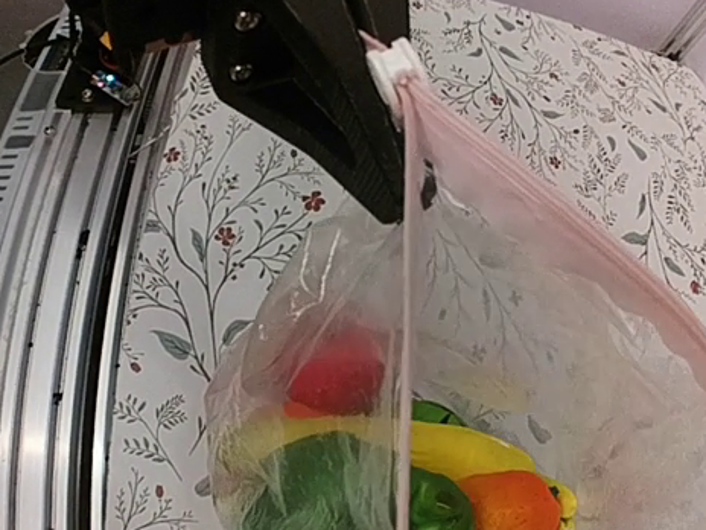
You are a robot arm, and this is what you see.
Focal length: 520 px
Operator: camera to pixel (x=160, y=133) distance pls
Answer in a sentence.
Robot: The range from the camera to pixel (x=160, y=133) is 426mm.
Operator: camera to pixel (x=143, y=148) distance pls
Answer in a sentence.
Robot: The range from the camera to pixel (x=143, y=148) is 418mm.
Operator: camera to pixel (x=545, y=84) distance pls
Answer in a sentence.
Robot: The range from the camera to pixel (x=545, y=84) is 544mm.
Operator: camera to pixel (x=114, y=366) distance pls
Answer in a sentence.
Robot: The range from the camera to pixel (x=114, y=366) is 339mm.
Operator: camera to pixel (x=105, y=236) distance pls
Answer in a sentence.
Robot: The range from the camera to pixel (x=105, y=236) is 378mm.
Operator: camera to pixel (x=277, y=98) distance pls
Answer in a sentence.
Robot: The range from the camera to pixel (x=277, y=98) is 139mm.
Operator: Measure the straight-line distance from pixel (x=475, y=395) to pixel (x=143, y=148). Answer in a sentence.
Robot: The 3D distance between pixel (x=475, y=395) and pixel (x=143, y=148) comes to 339mm.
